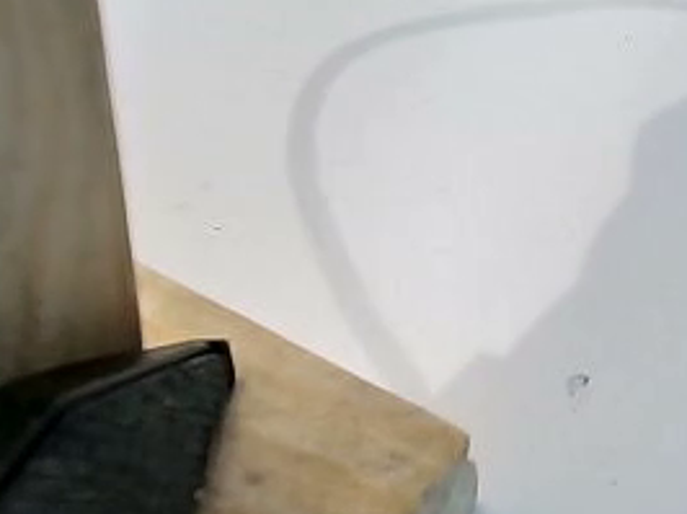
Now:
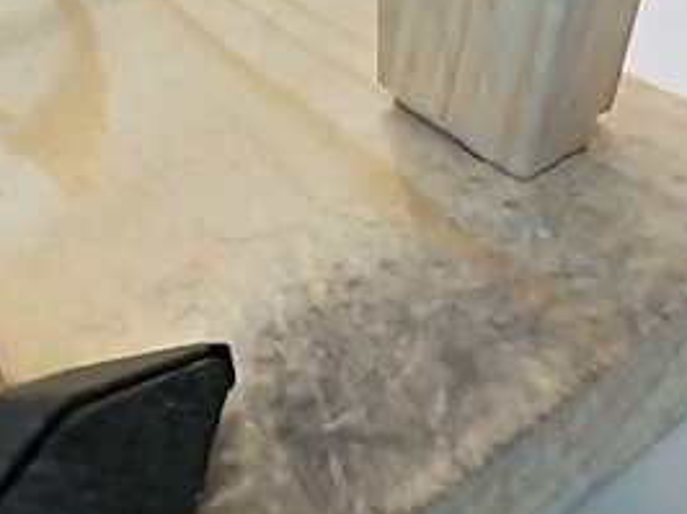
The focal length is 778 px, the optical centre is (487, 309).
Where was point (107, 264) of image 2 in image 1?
out of view
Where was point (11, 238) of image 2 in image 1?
out of view
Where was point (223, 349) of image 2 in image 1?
on the gripper
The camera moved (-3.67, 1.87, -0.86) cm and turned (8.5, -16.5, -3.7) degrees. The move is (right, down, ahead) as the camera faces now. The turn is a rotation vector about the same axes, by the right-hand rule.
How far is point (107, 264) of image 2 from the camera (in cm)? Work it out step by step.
In image 1: out of view, so can't triangulate
Depth ≈ 12.3 cm
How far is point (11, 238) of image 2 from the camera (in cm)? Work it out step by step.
In image 1: out of view, so can't triangulate
Depth ≈ 13.2 cm
